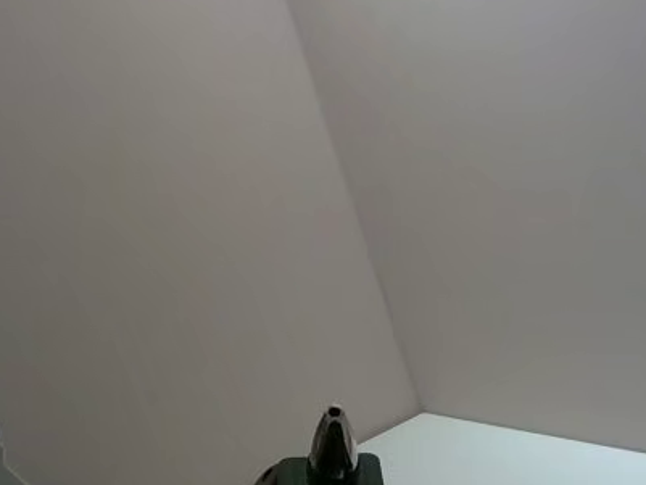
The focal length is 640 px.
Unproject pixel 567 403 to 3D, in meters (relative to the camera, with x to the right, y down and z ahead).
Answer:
(0.278, 0.183, 0.711)

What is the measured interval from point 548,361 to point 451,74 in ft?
1.112

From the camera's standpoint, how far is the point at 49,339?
71.6 cm

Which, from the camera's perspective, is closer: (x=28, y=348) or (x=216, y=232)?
(x=28, y=348)

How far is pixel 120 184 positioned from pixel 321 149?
28.5 cm

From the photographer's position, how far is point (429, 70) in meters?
0.735

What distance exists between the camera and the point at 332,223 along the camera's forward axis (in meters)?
0.907

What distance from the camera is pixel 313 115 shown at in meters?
0.900

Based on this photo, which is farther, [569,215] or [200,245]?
[200,245]

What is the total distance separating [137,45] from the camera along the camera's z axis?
2.596ft

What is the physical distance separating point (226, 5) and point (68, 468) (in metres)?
0.612

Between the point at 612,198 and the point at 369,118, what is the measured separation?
353 mm

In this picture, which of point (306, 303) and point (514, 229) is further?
point (306, 303)

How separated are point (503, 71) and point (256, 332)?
43.8cm

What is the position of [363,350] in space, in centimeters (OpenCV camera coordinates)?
(5.8, 15.7, 91.4)

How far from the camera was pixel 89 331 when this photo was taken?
73.8cm

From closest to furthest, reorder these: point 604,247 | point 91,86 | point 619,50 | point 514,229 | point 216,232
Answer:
1. point 619,50
2. point 604,247
3. point 514,229
4. point 91,86
5. point 216,232

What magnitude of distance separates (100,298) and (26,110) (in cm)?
23.1

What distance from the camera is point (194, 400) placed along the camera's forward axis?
2.592 feet

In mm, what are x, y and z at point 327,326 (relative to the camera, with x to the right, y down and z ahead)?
(7, 119, 891)

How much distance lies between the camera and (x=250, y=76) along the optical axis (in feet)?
2.822

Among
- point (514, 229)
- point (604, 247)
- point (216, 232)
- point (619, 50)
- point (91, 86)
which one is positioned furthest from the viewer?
point (216, 232)

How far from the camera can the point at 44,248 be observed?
722mm
